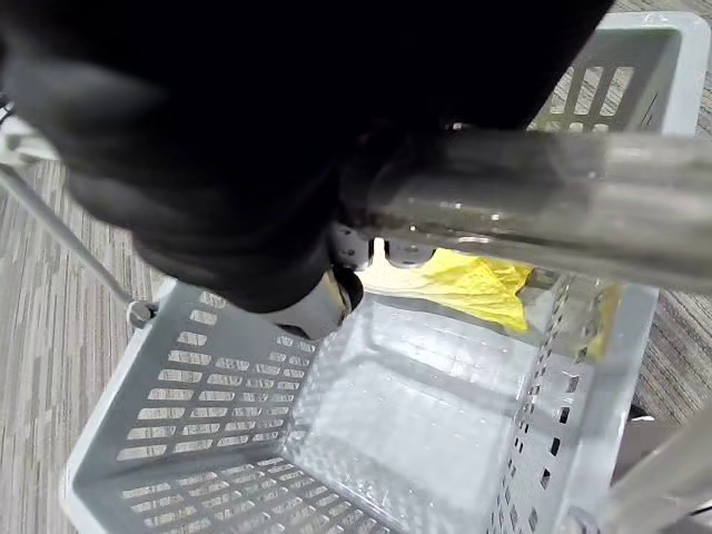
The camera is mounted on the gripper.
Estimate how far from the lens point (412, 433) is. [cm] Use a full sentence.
Point (412, 433) sits 34.8 centimeters from the camera.
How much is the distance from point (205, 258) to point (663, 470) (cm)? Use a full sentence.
Point (205, 258) and point (663, 470) are 12.2 centimeters apart.
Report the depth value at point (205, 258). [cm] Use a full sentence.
Looking through the camera, point (205, 258) is about 6.2 centimeters away.
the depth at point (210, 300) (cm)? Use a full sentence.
Along the camera's viewing axis, point (210, 300) is 25.5 centimeters out.
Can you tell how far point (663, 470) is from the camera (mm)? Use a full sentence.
Point (663, 470) has a depth from the camera of 84 millimeters.
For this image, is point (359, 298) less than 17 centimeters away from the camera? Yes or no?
Yes.
